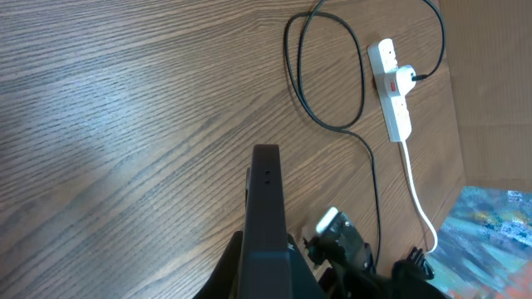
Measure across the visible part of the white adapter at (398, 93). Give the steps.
Actual size: about 20.6 cm
Edge pixels: (385, 39), (409, 134)
Size in pixels = sqrt((409 - 385)^2 + (134 - 39)^2) = 98 px
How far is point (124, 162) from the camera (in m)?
0.260
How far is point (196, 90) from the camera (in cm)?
30.5
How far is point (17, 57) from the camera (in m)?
0.212
